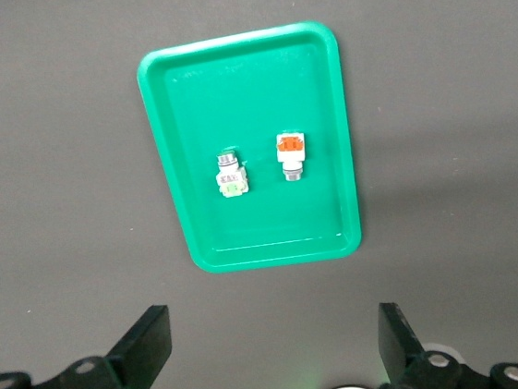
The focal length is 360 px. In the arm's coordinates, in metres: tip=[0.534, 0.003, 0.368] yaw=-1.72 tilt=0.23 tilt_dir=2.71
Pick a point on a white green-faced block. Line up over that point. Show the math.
White green-faced block: at (232, 177)
Where the gripper would land: (307, 155)
Gap right in the picture ≈ -0.106 m
Gap up in the picture ≈ -0.024 m
Picture right, in the arm's axes = (cos(yaw), sin(yaw)) = (cos(-1.72), sin(-1.72)) = (-0.149, -0.989)
Picture up, in the arm's axes = (-sin(yaw), cos(yaw)) = (0.989, -0.149)
Move = gap right · picture right + gap up · picture up = -0.106 · (-0.149, -0.989) + (-0.024) · (0.989, -0.149) = (-0.008, 0.108) m
Target = tip + move = (0.534, 0.003) + (-0.008, 0.108) = (0.526, 0.111) m
Length of the move = √((-0.008)² + 0.108²) = 0.108 m
Lined up before the move (within 0.02 m)? 0.108 ≥ 0.02, so no
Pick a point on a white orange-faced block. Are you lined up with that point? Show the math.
White orange-faced block: at (290, 151)
Where the gripper would land: (307, 155)
Gap right in the picture ≈ -0.022 m
Gap up in the picture ≈ 0.012 m
Picture right, in the arm's axes = (cos(yaw), sin(yaw)) = (cos(-1.72), sin(-1.72)) = (-0.149, -0.989)
Picture up, in the arm's axes = (-sin(yaw), cos(yaw)) = (0.989, -0.149)
Move = gap right · picture right + gap up · picture up = -0.022 · (-0.149, -0.989) + 0.012 · (0.989, -0.149) = (0.015, 0.020) m
Target = tip + move = (0.534, 0.003) + (0.015, 0.020) = (0.549, 0.023) m
Length of the move = √(0.015² + 0.020²) = 0.025 m
Lined up (within 0.02 m)? 0.025 ≥ 0.02, so no
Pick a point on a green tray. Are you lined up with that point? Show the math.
Green tray: at (277, 87)
Where the gripper would land: (307, 155)
Gap right in the picture ≈ -0.040 m
Gap up in the picture ≈ 0.096 m
Picture right, in the arm's axes = (cos(yaw), sin(yaw)) = (cos(-1.72), sin(-1.72)) = (-0.149, -0.989)
Picture up, in the arm's axes = (-sin(yaw), cos(yaw)) = (0.989, -0.149)
Move = gap right · picture right + gap up · picture up = -0.040 · (-0.149, -0.989) + 0.096 · (0.989, -0.149) = (0.101, 0.025) m
Target = tip + move = (0.534, 0.003) + (0.101, 0.025) = (0.635, 0.028) m
Length of the move = √(0.101² + 0.025²) = 0.104 m
Lined up (within 0.02 m)? 0.104 ≥ 0.02, so no
